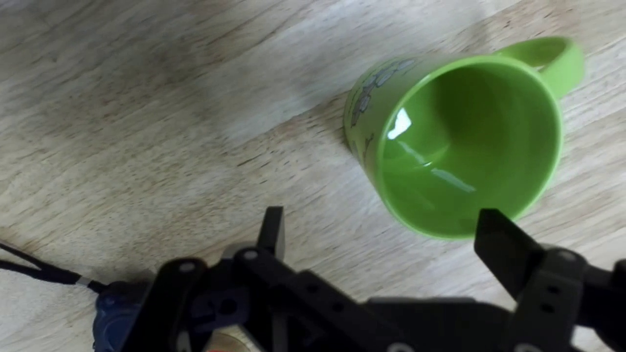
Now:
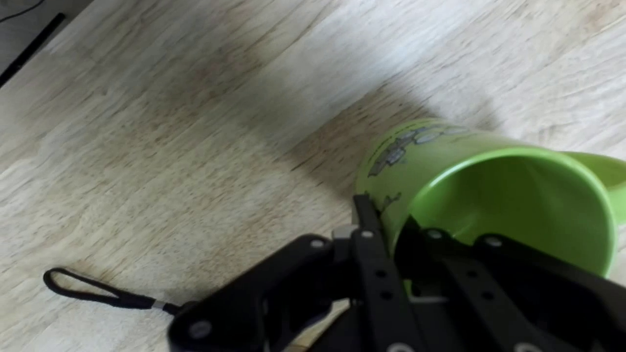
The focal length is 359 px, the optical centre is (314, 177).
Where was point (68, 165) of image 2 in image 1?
[4, 127]
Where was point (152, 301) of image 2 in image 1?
[78, 277]
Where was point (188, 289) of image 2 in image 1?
[117, 269]
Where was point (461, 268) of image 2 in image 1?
on the gripper
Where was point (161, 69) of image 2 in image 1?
[119, 46]
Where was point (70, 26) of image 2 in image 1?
out of view
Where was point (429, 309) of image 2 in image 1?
on the gripper
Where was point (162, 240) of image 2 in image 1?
[96, 216]
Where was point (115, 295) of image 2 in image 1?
[38, 267]
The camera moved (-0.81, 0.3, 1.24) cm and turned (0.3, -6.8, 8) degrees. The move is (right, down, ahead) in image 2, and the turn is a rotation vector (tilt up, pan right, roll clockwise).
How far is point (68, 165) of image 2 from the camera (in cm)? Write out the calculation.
Same point in image 1: (4, 127)
Lens distortion: small
With the camera's turn undone = (4, 127) rotated by (-0.3, 6.8, -8) degrees = (68, 170)
Shift in y = 170 − 165 = 5 px, too small to triangulate
Depth ≈ 24.0 cm
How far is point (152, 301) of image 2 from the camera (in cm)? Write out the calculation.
Same point in image 1: (78, 277)
Lens distortion: small
With the camera's turn undone = (78, 277) rotated by (-0.3, 6.8, -8) degrees = (149, 300)
Shift in x = 149 − 152 = -3 px, too small to triangulate
Depth ≈ 26.0 cm
